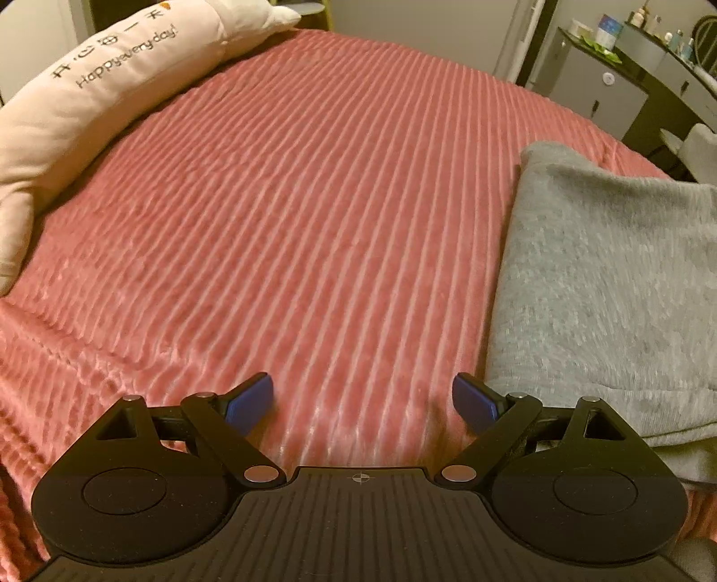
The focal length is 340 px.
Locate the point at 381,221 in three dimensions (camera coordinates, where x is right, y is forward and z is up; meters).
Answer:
(0.016, 0.256, 0.058)

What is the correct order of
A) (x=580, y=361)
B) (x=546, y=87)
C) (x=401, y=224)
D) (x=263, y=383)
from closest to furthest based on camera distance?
(x=263, y=383), (x=580, y=361), (x=401, y=224), (x=546, y=87)

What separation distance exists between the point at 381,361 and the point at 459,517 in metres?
0.16

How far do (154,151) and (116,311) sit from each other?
183mm

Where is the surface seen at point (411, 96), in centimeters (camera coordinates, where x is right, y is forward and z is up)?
(5.9, 34.4, 23.5)

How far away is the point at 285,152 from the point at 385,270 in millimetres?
147

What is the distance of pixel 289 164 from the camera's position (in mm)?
275

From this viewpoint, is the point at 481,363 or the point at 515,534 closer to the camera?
the point at 515,534

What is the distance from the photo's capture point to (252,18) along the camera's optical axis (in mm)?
329

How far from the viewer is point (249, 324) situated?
0.679 feet

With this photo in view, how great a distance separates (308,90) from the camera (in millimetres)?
333

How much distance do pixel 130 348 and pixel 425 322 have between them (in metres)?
0.20

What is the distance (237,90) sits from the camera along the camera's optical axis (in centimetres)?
32.9

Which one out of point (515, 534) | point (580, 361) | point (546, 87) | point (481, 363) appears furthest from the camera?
point (546, 87)

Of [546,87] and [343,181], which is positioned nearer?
[343,181]

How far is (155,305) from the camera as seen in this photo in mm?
203

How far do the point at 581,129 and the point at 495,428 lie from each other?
0.52 meters

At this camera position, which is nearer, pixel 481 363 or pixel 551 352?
pixel 551 352

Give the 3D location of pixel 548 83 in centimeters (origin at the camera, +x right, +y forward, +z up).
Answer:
(79.6, 104.9, 90.5)

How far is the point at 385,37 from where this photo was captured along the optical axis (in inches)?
57.08

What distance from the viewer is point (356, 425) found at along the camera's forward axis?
18.4cm

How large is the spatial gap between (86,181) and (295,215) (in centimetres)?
25.3

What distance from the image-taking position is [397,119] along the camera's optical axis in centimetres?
31.2
